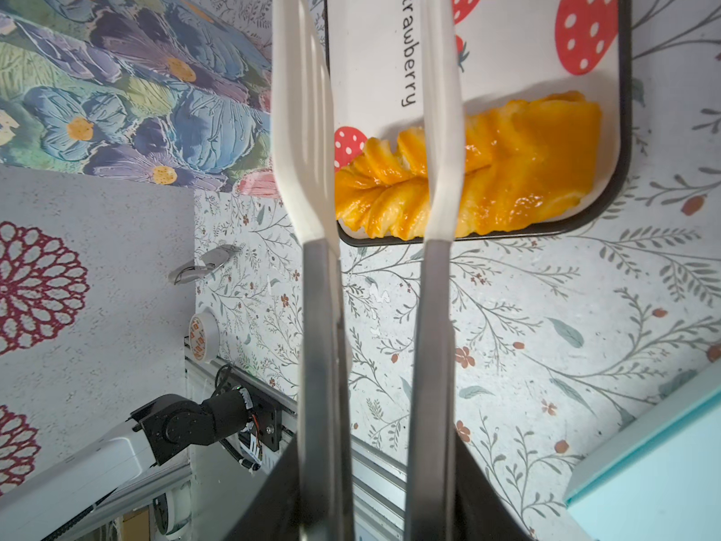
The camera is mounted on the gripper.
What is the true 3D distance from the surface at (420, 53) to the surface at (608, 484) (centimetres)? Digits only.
33.1
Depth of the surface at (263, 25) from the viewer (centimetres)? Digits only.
46.1
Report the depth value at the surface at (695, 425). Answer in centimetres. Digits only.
13.7
